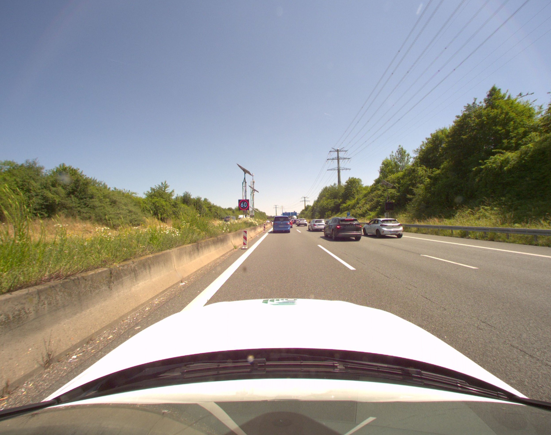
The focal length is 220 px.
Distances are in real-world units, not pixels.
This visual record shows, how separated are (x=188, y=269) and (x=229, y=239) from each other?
508 cm

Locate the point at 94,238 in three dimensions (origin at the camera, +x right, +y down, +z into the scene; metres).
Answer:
(-3.29, 0.38, 3.94)

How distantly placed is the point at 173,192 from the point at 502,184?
60.9 meters

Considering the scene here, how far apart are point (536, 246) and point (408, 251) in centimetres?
669

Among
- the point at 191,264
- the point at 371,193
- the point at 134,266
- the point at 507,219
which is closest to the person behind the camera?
the point at 134,266

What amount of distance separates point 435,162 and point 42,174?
51.5 metres

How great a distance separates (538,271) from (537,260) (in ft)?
6.15

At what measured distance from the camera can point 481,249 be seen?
9.36 m

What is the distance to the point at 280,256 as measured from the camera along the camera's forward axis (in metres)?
8.78

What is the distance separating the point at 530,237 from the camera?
37.2 ft

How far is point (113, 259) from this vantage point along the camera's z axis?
357 cm

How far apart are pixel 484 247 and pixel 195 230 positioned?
12.9 meters

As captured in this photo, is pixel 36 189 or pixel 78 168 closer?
pixel 36 189

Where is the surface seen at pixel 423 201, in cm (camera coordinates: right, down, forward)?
(1801, -194, 2600)

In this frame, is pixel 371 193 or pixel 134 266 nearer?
pixel 134 266

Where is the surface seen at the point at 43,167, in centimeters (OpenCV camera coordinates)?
(-2930, -629, 2744)

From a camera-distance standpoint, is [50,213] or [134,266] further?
[50,213]

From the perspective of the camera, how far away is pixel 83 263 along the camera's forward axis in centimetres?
310

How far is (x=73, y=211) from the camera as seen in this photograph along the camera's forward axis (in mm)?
29176

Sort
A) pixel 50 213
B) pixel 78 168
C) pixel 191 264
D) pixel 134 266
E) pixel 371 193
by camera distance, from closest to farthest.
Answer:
1. pixel 134 266
2. pixel 191 264
3. pixel 50 213
4. pixel 78 168
5. pixel 371 193

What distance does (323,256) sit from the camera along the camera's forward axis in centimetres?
852

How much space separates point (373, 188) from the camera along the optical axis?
48.6 m

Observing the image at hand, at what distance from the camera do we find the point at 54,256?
134 inches
